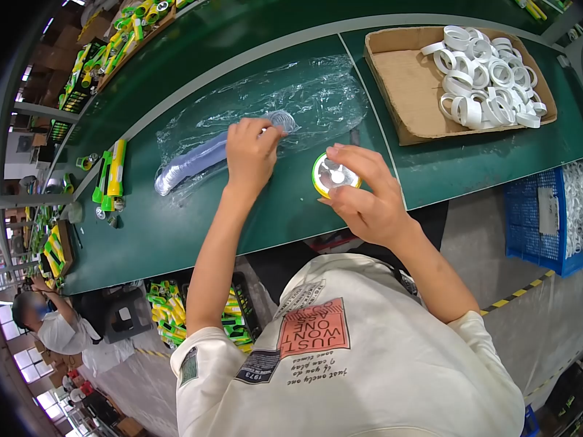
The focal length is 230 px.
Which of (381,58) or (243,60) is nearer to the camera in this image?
(381,58)

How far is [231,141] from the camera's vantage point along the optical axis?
0.310 m

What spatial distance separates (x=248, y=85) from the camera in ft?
1.323

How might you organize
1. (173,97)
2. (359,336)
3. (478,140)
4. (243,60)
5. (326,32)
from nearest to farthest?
(359,336) → (478,140) → (326,32) → (243,60) → (173,97)

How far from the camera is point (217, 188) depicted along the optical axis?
440 mm

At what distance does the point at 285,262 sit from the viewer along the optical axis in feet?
1.860

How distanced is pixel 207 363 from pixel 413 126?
1.595ft

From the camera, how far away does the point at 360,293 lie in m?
0.339

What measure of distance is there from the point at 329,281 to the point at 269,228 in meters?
0.154

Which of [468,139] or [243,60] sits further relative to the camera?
[243,60]

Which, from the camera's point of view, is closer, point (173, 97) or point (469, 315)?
point (469, 315)

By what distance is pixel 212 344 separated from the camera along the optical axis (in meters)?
0.268

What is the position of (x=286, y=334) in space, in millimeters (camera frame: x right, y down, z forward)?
(-10, 165, 291)

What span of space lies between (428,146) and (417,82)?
0.129 metres

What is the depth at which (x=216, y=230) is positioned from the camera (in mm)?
339

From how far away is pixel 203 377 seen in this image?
0.721ft

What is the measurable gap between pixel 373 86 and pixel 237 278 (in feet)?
3.779

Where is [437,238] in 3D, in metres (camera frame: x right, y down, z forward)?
(0.381, 0.051, 0.497)

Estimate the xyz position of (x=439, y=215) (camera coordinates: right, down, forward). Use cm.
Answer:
(37.8, -0.9, 48.6)

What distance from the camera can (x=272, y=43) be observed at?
38.3 centimetres

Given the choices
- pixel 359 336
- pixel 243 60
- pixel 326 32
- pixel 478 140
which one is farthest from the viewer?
pixel 243 60

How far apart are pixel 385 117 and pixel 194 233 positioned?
44.8 centimetres

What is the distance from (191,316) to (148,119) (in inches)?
20.12
